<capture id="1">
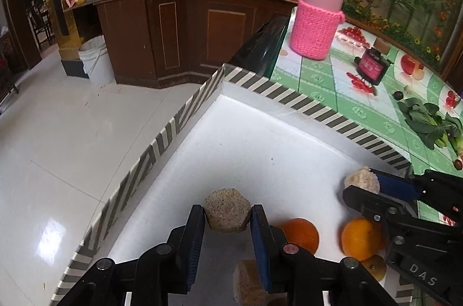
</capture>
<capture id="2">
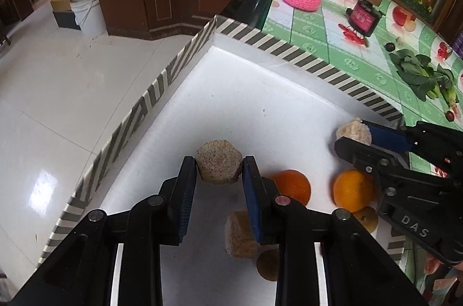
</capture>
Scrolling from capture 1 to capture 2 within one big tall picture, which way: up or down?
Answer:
Down.
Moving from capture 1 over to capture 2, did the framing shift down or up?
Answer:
Down.
